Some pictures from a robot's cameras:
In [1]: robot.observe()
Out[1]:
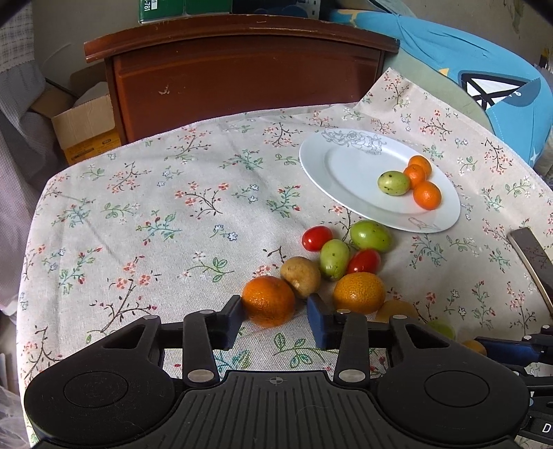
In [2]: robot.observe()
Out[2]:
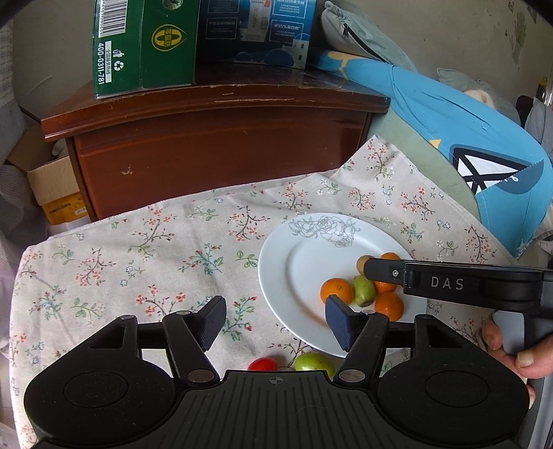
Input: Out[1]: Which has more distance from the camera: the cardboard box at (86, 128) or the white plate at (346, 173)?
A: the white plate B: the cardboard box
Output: B
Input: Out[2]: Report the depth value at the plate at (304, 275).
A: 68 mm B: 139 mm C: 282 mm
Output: C
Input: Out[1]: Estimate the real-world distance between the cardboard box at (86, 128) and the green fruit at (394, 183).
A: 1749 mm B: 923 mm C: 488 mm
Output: C
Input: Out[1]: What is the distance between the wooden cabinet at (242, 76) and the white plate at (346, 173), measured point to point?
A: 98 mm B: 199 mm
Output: B
